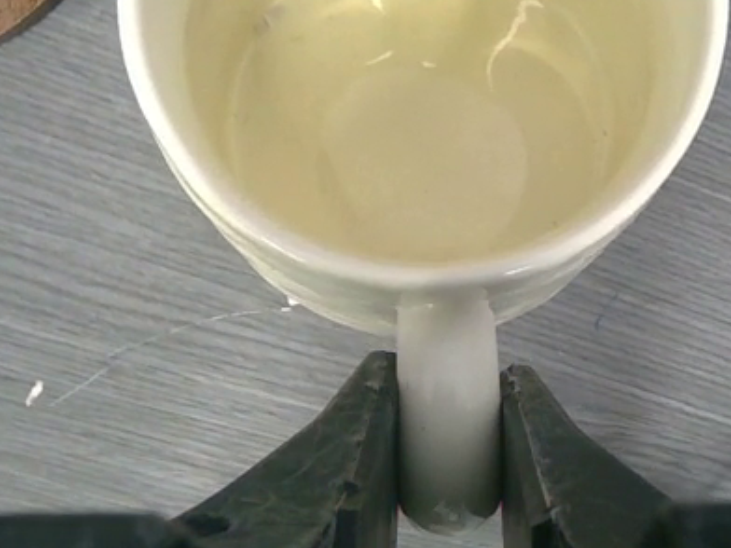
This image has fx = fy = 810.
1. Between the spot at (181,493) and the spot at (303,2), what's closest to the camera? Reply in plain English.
Comparing the spot at (181,493) with the spot at (303,2), the nearer to the camera is the spot at (303,2).
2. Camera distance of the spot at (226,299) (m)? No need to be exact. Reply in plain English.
From where the picture was taken, the spot at (226,299) is about 0.24m away.
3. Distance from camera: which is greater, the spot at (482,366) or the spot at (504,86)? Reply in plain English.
Of the spot at (482,366) and the spot at (504,86), the more distant from the viewpoint is the spot at (504,86).
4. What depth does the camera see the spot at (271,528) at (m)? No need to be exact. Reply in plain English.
In this image, the depth of the spot at (271,528) is roughly 0.07m.
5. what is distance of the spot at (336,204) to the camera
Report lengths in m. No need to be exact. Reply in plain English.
From the viewpoint of this photo, the spot at (336,204) is 0.16m away.
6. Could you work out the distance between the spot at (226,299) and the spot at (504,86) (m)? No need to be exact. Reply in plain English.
The distance separating the spot at (226,299) and the spot at (504,86) is roughly 0.11m.
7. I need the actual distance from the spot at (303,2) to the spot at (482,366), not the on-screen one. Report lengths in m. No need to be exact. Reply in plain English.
The distance separating the spot at (303,2) and the spot at (482,366) is roughly 0.08m.
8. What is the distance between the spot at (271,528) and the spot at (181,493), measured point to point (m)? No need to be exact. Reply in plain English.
The estimated distance from the spot at (181,493) to the spot at (271,528) is 0.19m.
